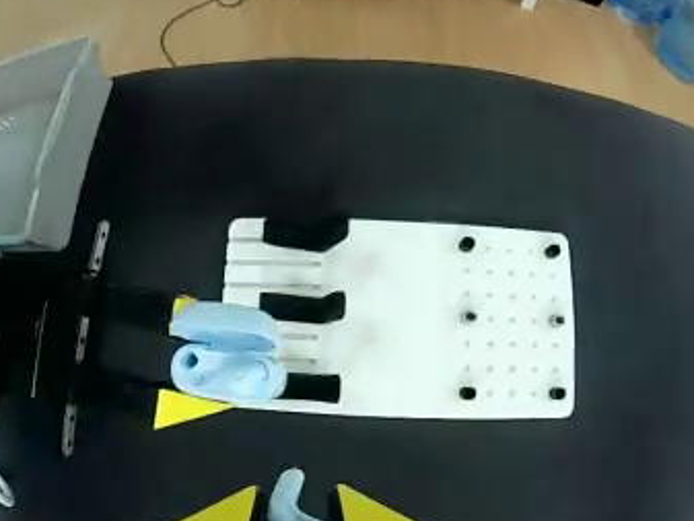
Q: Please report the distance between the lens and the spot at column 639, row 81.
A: about 134.4 cm
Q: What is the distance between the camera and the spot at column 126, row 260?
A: about 37.0 cm
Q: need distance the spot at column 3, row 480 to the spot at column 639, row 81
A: about 208.4 cm
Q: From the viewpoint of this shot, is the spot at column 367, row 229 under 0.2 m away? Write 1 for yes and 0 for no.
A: 0
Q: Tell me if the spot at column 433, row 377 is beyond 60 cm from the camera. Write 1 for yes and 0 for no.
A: 0
